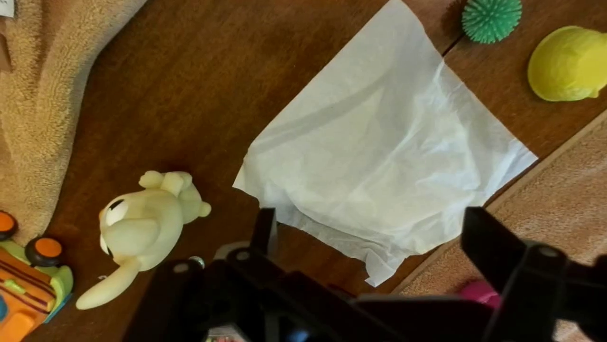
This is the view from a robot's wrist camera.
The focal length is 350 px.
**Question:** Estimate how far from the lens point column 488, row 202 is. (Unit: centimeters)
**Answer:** Depth: 32.5 cm.

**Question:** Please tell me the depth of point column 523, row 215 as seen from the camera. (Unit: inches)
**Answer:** Maybe 13.0 in.

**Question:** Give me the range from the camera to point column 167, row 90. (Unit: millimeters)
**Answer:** Its depth is about 278 mm.

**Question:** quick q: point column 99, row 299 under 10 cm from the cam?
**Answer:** No

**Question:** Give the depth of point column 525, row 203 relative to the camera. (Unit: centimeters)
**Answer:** 32.7 cm, roughly.

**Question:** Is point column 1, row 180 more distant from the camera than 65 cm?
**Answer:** No

